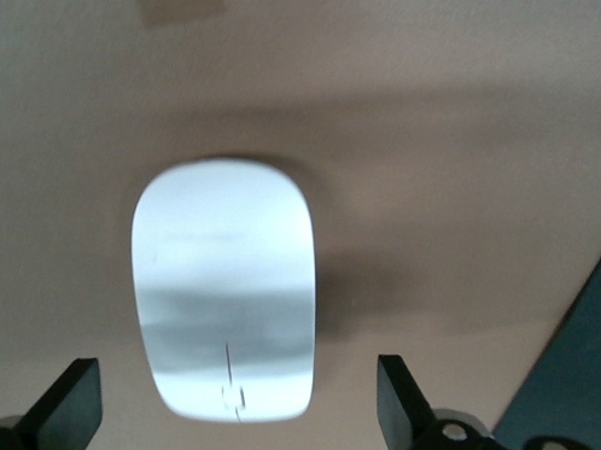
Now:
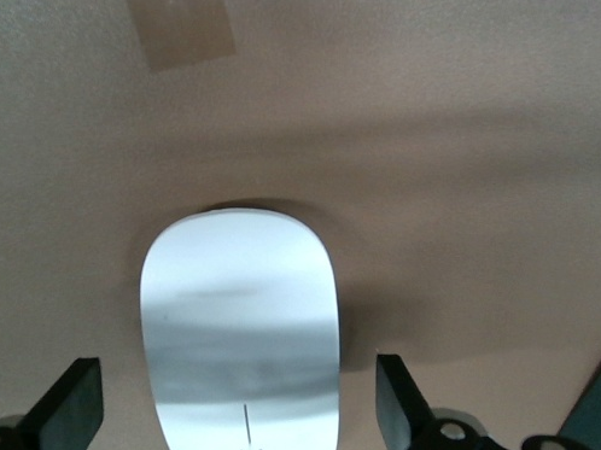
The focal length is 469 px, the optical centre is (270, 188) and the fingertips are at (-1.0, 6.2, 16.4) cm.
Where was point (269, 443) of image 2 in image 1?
[250, 390]
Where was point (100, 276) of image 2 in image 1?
[95, 222]
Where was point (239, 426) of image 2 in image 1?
[222, 368]
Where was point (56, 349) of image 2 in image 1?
[53, 291]
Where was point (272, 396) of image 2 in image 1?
[253, 352]
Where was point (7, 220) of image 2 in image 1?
[10, 167]
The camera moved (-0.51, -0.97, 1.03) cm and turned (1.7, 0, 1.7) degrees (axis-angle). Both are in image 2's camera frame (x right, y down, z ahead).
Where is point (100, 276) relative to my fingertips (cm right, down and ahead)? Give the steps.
Same point in image 1: (95, 222)
Lens distortion: small
Corrected for the turn = (95, 222) rotated by (-1.7, 0, -1.7) degrees = (96, 241)
Disparity in y = 241 − 276 = -35 px
Pixels from centre = 241 − 188 = 53 px
Depth = (focal length × move down − pixels from centre × move ahead) / disparity = (469 × (-0.97) − 53 × 1.03) / (-35) = (-454.93 − 54.59) / (-35) = -509.52 / (-35) = 14.6 cm
Right of the camera = (x − centre x) × depth / focal length = (100 − 270) × 14.6 / 469 = -5.3 cm
Down from the camera = (y − centre y) × depth / focal length = (276 − 188) × 14.6 / 469 = 2.7 cm
Offset = (right, down, depth) − fingertips = (-5.3, 2.7, 14.6) − (-1.0, 6.2, 16.4) = (-4.3, -3.5, -1.8) cm
Would closing now pinch that exact spot? no
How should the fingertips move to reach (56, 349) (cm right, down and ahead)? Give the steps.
Same point in image 1: (53, 291)
Lens distortion: small
Corrected for the turn = (53, 291) rotated by (-1.7, 0, -1.7) degrees = (55, 312)
Disparity in y = 312 − 349 = -37 px
Pixels from centre = 312 − 188 = 124 px
Depth = (focal length × move down − pixels from centre × move ahead) / disparity = (469 × (-0.97) − 124 × 1.03) / (-37) = (-454.93 − 127.72) / (-37) = -582.65 / (-37) = 15.7 cm
Right of the camera = (x − centre x) × depth / focal length = (56 − 270) × 15.7 / 469 = -7.2 cm
Down from the camera = (y − centre y) × depth / focal length = (349 − 188) × 15.7 / 469 = 5.4 cm
Offset = (right, down, depth) − fingertips = (-7.2, 5.4, 15.7) − (-1.0, 6.2, 16.4) = (-6.2, -0.8, -0.7) cm
Would closing now pinch that exact spot? no
